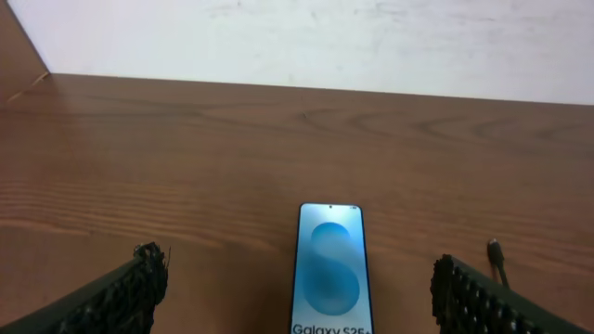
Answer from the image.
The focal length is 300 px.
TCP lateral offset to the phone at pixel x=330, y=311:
right 3.0 cm
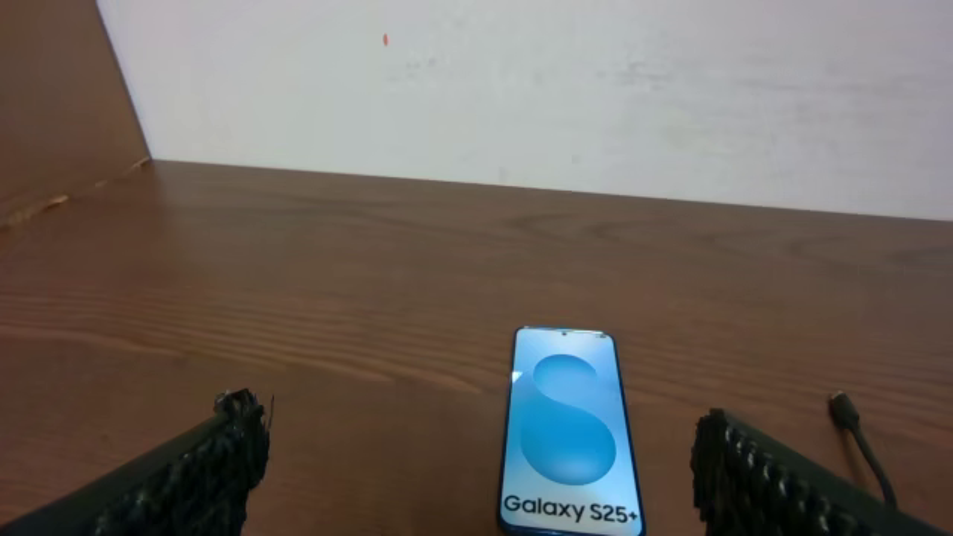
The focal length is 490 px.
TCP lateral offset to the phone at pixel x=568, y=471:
right 5.0 cm
